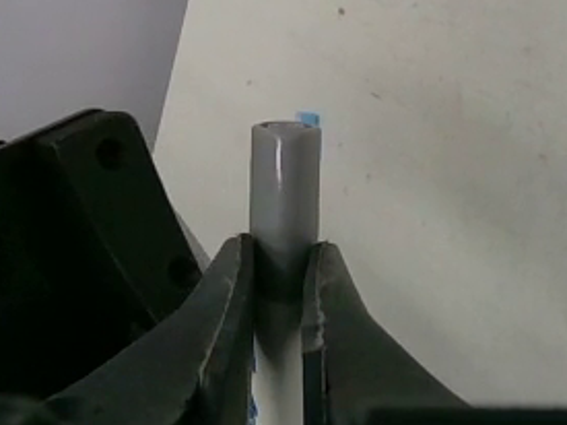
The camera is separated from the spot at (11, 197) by 7.2in.
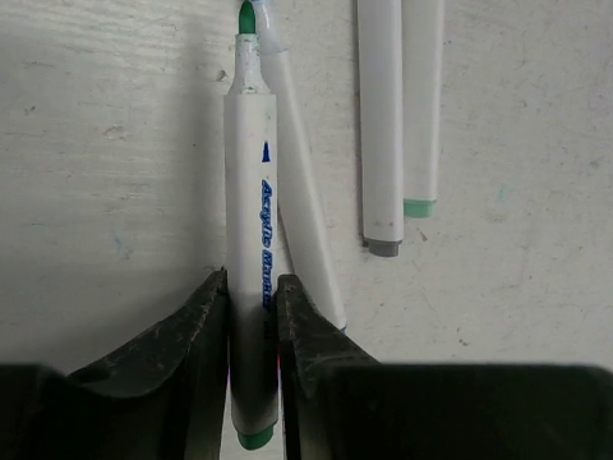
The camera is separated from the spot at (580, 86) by 8.1in.
